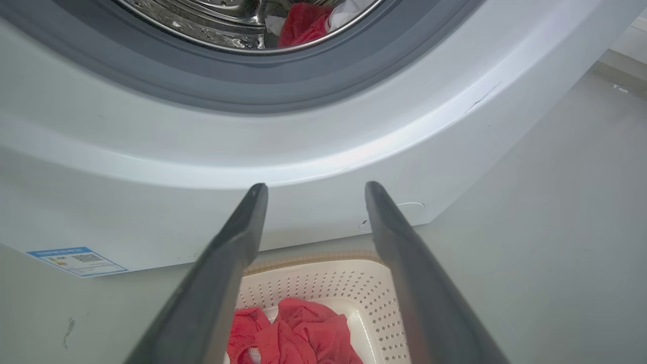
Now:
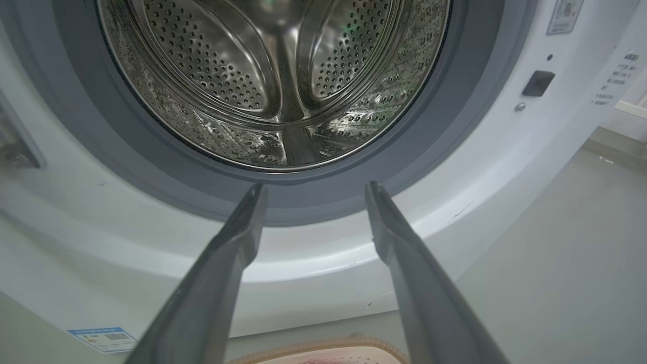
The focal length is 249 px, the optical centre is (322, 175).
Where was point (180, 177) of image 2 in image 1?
[99, 27]
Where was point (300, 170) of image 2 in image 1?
[280, 53]
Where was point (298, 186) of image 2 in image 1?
[276, 66]
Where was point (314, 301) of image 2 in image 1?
[304, 215]
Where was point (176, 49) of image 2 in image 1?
out of view
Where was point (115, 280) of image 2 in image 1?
[53, 183]
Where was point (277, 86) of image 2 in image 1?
out of view
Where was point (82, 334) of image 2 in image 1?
[47, 257]
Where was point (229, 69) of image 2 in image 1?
out of view
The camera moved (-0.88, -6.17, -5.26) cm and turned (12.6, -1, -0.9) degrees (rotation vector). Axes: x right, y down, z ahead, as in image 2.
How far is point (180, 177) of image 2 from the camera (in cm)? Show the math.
Same point in image 1: (99, 27)
Lens distortion: too large to triangulate
Estimated depth ≈ 21.7 cm
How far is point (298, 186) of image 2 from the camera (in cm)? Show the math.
Same point in image 1: (276, 66)
Lens distortion: small
Corrected for the turn = (276, 66) rotated by (-12.6, 1, 0.9) degrees = (285, 126)
Disparity in y = 126 - 186 = -60 px
Pixels from centre = 126 - 175 = -49 px
Depth = (focal length × move down - pixels from centre × move ahead) / disparity = (249 × (-6.17) - (-49) × (-5.26)) / (-60) = (-1536.33 - 257.74) / (-60) = -1794.07 / (-60) = 29.9 cm
